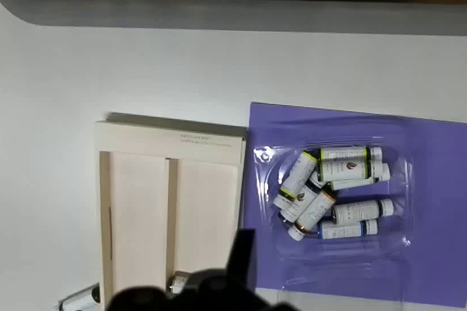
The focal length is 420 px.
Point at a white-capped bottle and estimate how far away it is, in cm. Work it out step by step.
Position in the image: (370, 209)
Edges: (331, 215), (393, 206)
Span in the image = √((393 - 331)² + (215 - 206)²) = 63 px
True span ≈ 8.1 cm
Depth = focal length · true span / span in the image = 420 · 8.1 / 63 = 54.0 cm
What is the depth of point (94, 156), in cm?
54.6
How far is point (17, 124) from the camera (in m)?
0.534
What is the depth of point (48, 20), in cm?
49.5
